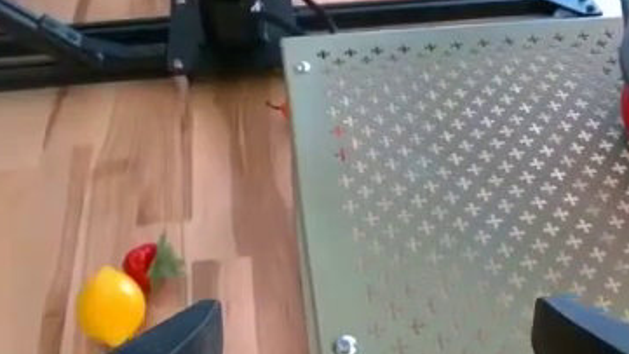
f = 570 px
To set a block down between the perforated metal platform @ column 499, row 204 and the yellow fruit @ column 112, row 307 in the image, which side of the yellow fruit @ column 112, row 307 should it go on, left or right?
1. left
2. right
2
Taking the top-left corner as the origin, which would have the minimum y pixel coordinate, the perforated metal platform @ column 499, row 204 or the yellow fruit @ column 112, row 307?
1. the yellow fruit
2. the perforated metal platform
2
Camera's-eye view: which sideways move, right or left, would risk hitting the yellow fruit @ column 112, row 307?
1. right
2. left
2
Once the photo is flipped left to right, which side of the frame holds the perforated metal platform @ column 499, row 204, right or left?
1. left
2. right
1
